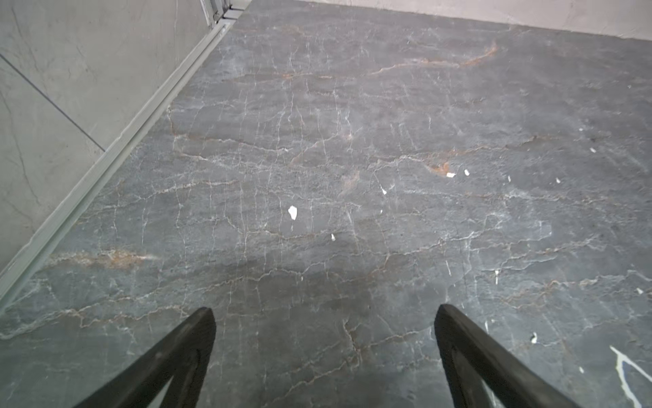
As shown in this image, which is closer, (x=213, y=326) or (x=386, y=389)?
(x=213, y=326)

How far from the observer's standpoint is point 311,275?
0.485 feet

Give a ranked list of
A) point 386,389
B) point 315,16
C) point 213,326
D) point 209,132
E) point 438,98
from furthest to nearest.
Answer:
point 315,16, point 438,98, point 209,132, point 386,389, point 213,326

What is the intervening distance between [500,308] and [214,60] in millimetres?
358

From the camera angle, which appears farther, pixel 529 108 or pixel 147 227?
pixel 529 108

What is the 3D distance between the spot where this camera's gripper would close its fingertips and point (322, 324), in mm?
45

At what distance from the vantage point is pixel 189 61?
29.8 centimetres

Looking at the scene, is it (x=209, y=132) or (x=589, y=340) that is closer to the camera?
(x=589, y=340)

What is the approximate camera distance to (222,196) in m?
0.178

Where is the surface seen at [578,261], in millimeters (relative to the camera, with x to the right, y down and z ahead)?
(169, 41, 152)

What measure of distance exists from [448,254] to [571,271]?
0.079 m

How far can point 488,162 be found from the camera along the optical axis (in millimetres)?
195

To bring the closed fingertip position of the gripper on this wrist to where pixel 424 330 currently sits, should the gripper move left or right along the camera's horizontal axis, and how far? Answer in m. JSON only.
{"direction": "right", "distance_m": 0.059}

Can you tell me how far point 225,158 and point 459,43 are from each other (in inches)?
12.65

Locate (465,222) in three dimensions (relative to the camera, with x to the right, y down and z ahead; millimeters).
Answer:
(102, 18, 167)

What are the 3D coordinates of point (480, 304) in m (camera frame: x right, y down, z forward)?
(0.095, 0.062, 0.140)

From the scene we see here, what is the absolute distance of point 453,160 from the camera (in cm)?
19.5

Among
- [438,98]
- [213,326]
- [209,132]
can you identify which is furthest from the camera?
[438,98]

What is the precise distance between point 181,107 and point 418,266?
0.856 feet

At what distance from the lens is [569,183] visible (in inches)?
7.27

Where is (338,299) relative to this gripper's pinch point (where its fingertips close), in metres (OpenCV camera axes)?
(0.009, 0.009, 0.047)

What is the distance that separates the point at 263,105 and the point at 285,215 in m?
0.122

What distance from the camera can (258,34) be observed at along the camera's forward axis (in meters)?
0.308

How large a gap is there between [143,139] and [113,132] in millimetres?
60

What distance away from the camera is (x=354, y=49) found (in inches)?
11.26

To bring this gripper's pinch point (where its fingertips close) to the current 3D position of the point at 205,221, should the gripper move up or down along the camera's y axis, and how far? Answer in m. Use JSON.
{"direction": "up", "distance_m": 0.034}

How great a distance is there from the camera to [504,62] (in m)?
0.276
